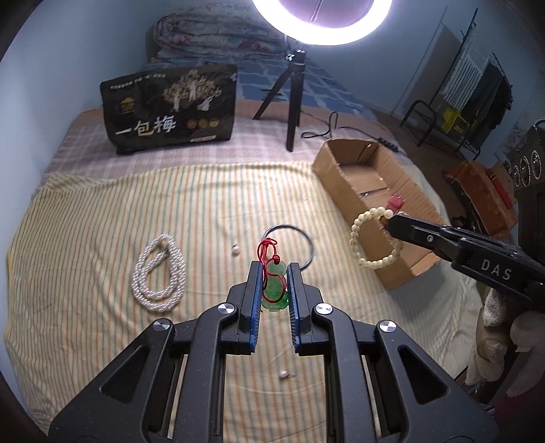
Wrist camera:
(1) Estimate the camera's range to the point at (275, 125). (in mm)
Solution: 452 mm
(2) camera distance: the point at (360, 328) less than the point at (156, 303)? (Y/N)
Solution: Y
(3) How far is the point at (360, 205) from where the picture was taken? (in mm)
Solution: 275 mm
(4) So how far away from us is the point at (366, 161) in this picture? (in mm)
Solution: 425 mm
